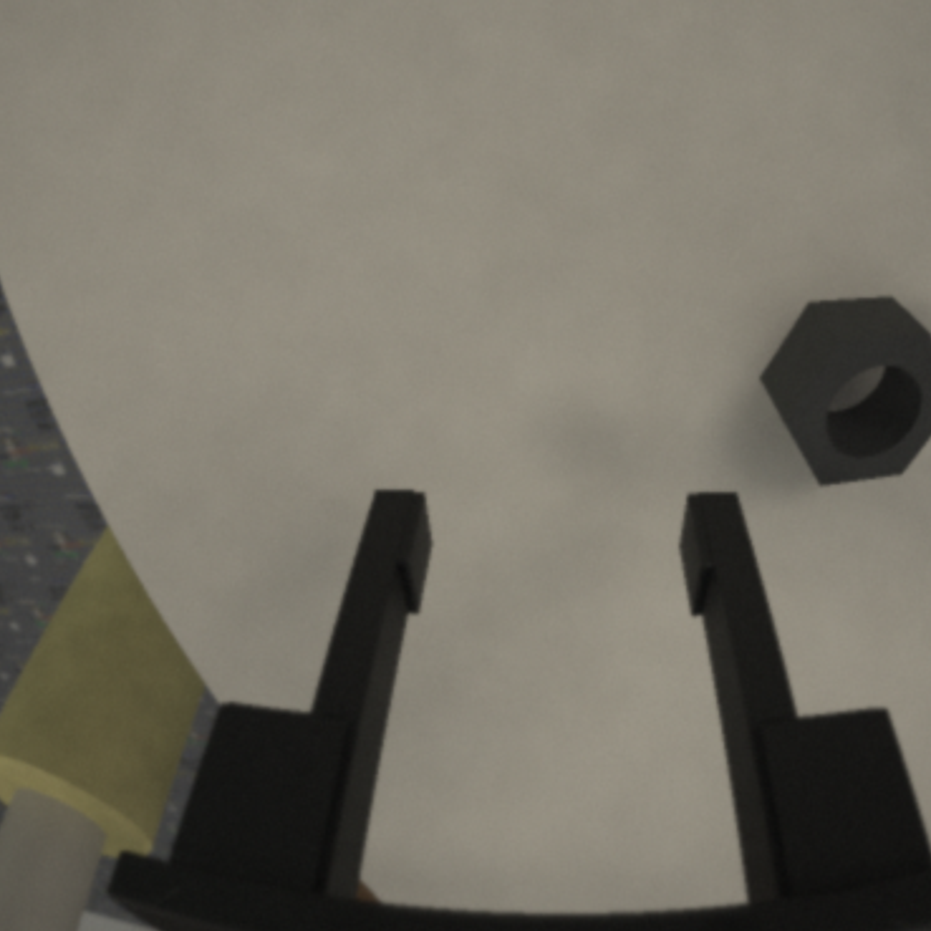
Check: the nut lies to the left of the end effector? no
How far from the camera would you say pixel <813, 379> is? 11.8cm
Are my finger tips less than 3cm off from pixel <639, 518>? no
sideways move needed to align with pixel <813, 379>? right: 4.5cm
